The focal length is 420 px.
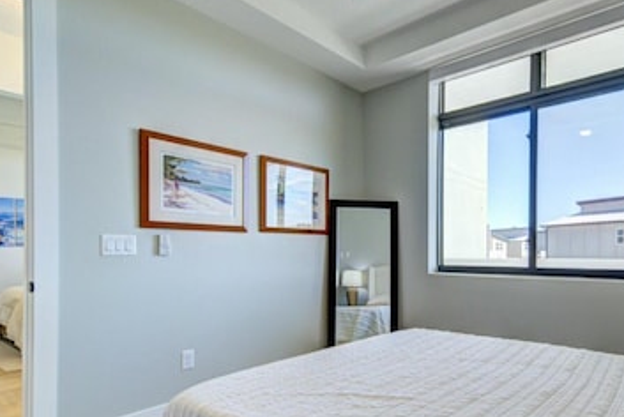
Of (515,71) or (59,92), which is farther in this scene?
(515,71)

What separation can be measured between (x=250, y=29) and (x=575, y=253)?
9.14 ft

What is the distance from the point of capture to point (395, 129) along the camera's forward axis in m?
3.80

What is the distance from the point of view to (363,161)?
408cm

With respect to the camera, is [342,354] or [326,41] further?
[326,41]

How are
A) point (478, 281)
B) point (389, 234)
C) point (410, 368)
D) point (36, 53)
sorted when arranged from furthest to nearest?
point (389, 234) > point (478, 281) > point (36, 53) > point (410, 368)

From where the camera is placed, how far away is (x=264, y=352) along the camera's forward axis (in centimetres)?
327

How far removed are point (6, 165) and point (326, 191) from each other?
530 cm

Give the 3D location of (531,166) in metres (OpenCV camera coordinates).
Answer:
(1.64, -0.31, 2.89)

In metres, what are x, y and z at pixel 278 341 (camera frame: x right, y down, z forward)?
(-0.23, 1.07, 3.37)

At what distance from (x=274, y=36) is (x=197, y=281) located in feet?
6.04

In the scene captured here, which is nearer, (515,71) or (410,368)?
(410,368)

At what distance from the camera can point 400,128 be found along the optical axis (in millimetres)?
3759

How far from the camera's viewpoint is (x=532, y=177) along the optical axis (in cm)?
287

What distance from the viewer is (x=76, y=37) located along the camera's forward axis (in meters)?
2.63

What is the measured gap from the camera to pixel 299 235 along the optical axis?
357cm

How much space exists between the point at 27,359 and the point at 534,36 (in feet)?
11.7

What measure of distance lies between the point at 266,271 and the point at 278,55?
1693 millimetres

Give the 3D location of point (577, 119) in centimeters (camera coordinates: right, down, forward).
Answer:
(186, -63, 267)

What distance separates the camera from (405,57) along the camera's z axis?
3.34 meters

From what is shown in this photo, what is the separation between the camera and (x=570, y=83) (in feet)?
8.81

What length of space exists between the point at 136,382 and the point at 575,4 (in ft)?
11.5

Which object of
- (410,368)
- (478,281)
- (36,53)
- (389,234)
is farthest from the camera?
(389,234)
